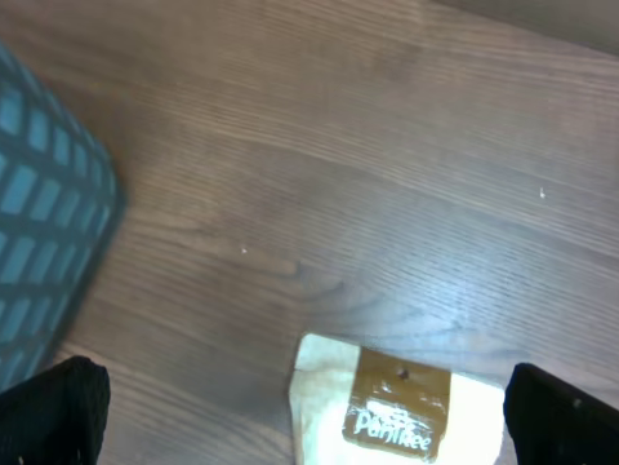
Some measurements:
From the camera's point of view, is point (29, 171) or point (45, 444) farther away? point (29, 171)
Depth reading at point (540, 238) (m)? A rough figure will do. 0.33
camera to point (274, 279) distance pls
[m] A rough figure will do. 0.33
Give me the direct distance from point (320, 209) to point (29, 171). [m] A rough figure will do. 0.20
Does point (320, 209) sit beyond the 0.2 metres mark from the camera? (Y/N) Y
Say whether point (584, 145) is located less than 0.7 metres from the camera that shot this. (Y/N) Y
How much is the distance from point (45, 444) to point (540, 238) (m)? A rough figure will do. 0.34
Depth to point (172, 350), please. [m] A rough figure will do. 0.32
